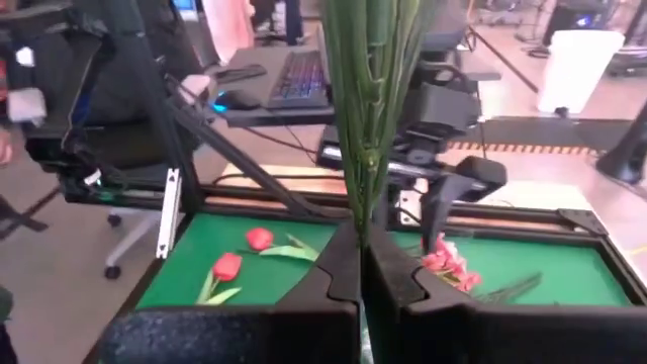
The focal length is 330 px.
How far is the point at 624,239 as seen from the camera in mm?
1739

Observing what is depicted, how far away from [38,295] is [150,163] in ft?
2.905

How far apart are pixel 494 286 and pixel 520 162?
87.46 inches

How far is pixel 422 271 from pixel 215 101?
34.59 inches

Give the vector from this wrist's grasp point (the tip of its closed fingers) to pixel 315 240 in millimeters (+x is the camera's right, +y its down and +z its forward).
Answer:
(-31, 78, 468)

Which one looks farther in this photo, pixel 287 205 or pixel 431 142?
pixel 287 205

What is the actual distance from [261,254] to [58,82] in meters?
1.353

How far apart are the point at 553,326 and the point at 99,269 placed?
6.535 ft

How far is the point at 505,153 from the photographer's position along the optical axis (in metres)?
2.479

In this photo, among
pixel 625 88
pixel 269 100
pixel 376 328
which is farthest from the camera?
pixel 625 88

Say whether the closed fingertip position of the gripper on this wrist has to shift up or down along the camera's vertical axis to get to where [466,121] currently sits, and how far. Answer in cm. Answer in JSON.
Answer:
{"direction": "up", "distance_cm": 7.3}

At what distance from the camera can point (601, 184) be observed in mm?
2127

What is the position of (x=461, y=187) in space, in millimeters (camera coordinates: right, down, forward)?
(128, 2, 313)

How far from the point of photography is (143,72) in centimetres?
46.3

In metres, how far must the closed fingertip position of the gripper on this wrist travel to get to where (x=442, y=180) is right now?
0.235

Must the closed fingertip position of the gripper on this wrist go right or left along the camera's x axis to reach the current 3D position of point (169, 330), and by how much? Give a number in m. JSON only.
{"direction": "left", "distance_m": 0.027}

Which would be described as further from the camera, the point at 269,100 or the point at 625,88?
the point at 625,88

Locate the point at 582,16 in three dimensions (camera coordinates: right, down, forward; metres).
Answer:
(3.001, -1.988, 3.802)

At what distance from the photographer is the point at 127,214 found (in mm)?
1925

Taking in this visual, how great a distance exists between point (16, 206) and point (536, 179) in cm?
335.7

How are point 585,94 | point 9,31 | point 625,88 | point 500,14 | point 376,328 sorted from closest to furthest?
point 376,328, point 9,31, point 585,94, point 625,88, point 500,14

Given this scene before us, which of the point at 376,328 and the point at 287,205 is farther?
the point at 287,205

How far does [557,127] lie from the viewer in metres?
2.775

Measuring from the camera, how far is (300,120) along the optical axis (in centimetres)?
85.9

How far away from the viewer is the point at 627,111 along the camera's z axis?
2956mm

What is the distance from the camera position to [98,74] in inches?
26.61

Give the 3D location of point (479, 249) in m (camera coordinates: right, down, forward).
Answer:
(0.262, 0.110, 0.560)
